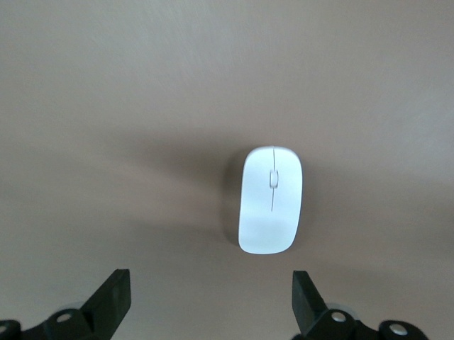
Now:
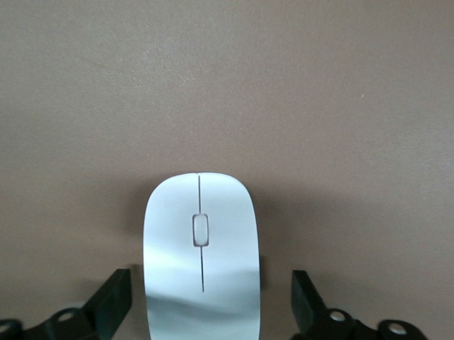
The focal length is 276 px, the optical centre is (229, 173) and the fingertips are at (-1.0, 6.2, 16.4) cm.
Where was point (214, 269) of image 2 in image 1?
[279, 201]
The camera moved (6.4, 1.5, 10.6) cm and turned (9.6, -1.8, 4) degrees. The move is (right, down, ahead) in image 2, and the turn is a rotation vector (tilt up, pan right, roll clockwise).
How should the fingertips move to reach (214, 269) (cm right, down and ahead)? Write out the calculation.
In image 1: (279, 201)
Lens distortion: small
Without the rotation = (279, 201) rotated by (-9.6, 1.8, -4) degrees = (293, 245)
Disparity in x = 293 - 214 = 79 px
Pixels from centre = 293 - 229 = 64 px
Depth = (focal length · move right - pixels from centre · move ahead) / disparity = (276 · 6.4 - 64 · 10.6) / 79 = (1766.4 - 678.4) / 79 = 1088 / 79 = 13.8 cm
Right of the camera = (x - centre x) · depth / focal length = (214 - 229) · 13.8 / 276 = -0.8 cm
Down from the camera = (y - centre y) · depth / focal length = (269 - 173) · 13.8 / 276 = 4.8 cm
Offset = (right, down, depth) - fingertips = (-0.8, 4.8, 13.8) - (-1.0, 6.2, 16.4) = (0.2, -1.4, -2.6) cm
Between the fingers? maybe
